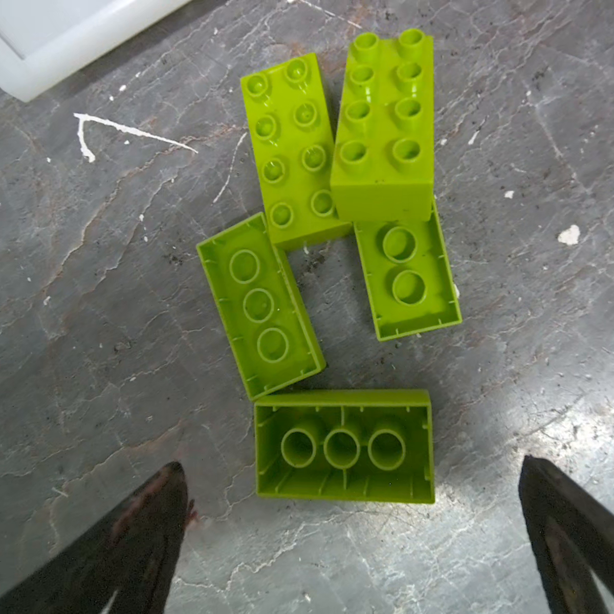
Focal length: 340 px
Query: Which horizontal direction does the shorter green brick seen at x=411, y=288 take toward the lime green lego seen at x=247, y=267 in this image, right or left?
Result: Left
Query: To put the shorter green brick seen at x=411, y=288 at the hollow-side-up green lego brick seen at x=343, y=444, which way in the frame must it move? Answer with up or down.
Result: Down
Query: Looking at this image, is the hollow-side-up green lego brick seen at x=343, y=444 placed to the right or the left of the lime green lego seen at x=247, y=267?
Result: Right
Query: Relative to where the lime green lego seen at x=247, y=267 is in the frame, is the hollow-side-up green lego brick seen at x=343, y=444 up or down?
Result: Down
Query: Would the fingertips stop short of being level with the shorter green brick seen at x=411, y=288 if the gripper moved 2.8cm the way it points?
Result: Yes
